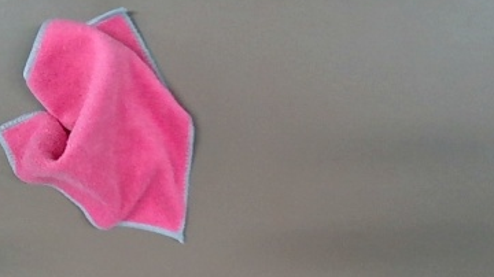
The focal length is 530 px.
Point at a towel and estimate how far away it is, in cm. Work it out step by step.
Location: (109, 143)
Opposite edges: (85, 216), (108, 13)
Span in pixels = sqrt((108 - 85)^2 + (216 - 13)^2) = 204 px
Real span: about 18.5 cm
Distance = focal length * real span / span in pixels = 530 * 18.5 / 204 = 48.1 cm
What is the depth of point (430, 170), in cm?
50.3
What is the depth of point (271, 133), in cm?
49.4
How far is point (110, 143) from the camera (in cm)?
46.4
